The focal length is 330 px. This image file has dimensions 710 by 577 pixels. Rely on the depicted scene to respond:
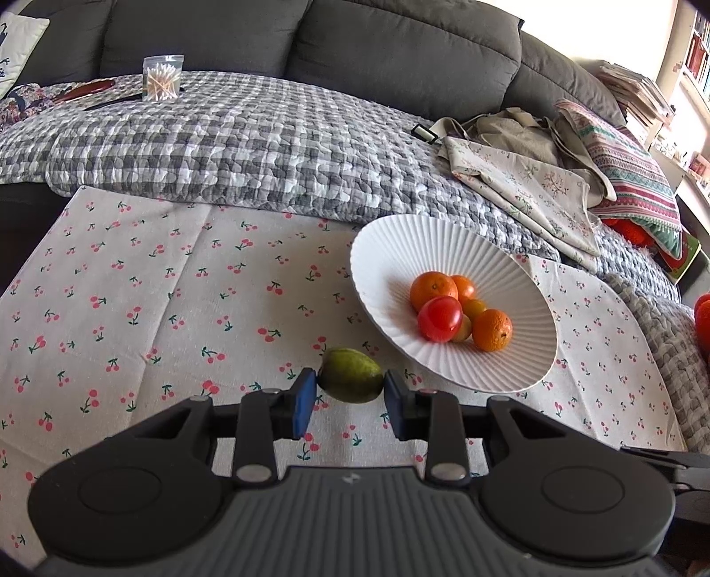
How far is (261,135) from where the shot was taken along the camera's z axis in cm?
35.4

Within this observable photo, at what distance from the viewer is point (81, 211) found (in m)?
0.271

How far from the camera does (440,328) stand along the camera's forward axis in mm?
244

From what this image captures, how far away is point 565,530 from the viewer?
3.8 centimetres

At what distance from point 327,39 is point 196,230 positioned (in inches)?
25.93

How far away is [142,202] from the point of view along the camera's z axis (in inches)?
12.20

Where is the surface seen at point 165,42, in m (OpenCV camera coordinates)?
(-0.476, -0.657, 0.554)

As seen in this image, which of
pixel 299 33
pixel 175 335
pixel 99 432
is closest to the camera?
pixel 99 432

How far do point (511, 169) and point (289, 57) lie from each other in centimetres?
60.5

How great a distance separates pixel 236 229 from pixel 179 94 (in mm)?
342

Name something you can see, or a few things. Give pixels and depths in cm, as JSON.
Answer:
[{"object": "cherry-print cloth", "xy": [178, 311], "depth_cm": 23.8}, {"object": "ribbed white bowl", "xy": [400, 249], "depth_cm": 32.4}, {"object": "green fruit", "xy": [351, 375], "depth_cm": 14.3}, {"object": "red tomato", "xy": [439, 318], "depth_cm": 24.4}, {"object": "checked quilt", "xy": [244, 138], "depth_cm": 34.5}, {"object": "grey sofa", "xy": [355, 49], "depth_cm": 63.8}]

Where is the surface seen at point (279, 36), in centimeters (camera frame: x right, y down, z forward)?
(-17.6, -65.4, 61.9)

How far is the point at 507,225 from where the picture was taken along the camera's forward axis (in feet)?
1.377

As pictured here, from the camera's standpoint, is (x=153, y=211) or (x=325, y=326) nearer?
(x=325, y=326)

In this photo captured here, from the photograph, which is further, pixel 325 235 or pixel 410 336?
pixel 325 235

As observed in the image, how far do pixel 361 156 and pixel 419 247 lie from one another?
0.145 m

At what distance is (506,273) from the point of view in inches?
13.30

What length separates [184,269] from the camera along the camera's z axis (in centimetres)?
27.0
